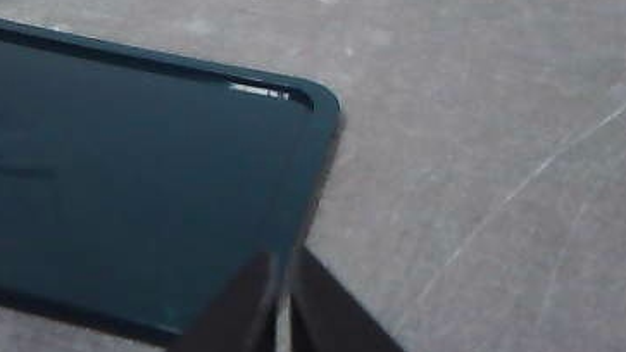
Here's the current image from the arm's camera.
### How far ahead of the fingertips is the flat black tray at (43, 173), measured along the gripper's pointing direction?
Roughly 180mm ahead of the tips.

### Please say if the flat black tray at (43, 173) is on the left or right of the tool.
Left, no doubt.

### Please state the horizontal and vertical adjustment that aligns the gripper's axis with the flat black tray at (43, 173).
Move 97mm to the left and 77mm down.

